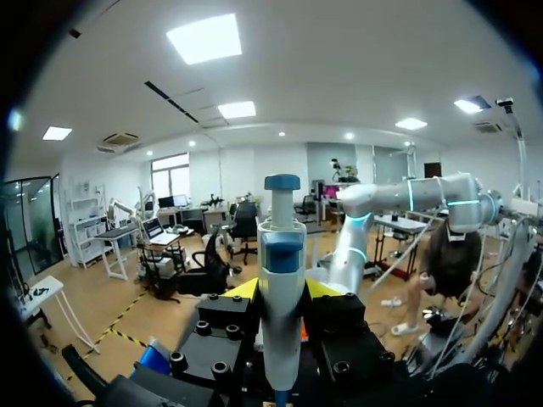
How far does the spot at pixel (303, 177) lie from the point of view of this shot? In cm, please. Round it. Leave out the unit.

535

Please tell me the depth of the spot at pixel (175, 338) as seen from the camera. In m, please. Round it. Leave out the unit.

1.15

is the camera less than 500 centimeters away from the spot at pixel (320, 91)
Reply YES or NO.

YES

